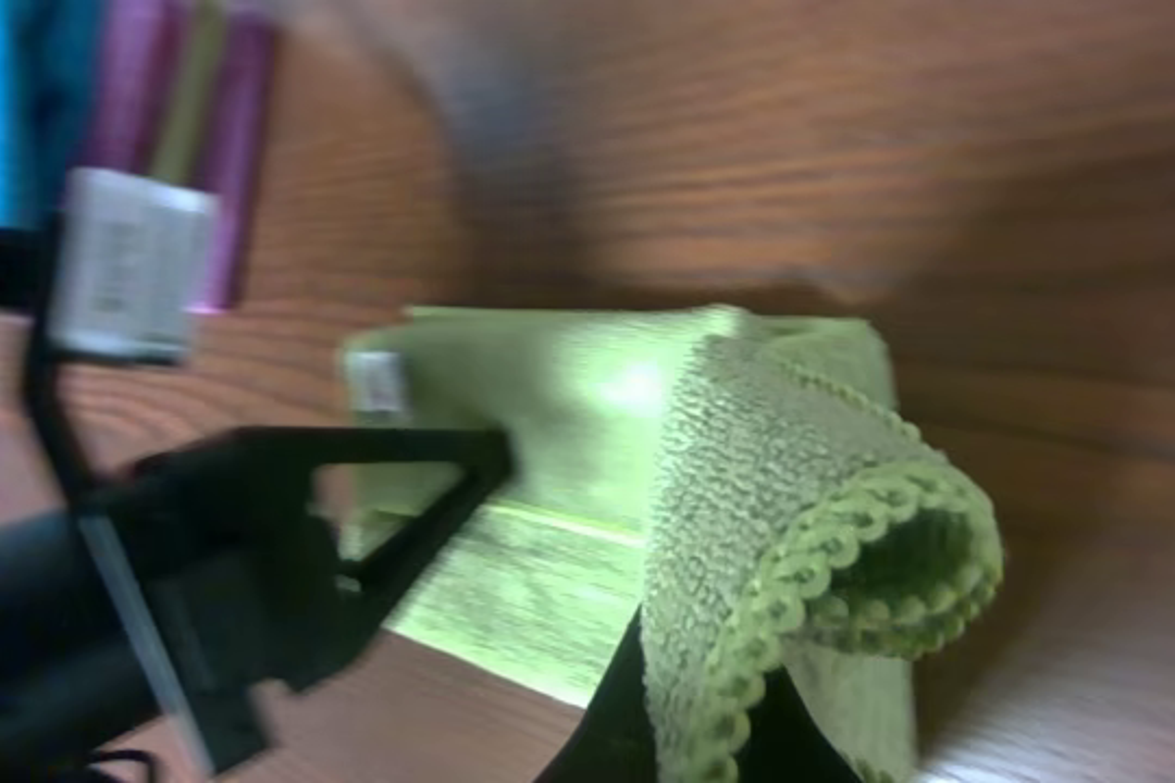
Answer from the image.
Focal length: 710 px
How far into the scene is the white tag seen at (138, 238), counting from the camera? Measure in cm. About 15.6 centimetres.
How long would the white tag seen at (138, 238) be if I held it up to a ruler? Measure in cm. About 4.0 centimetres.
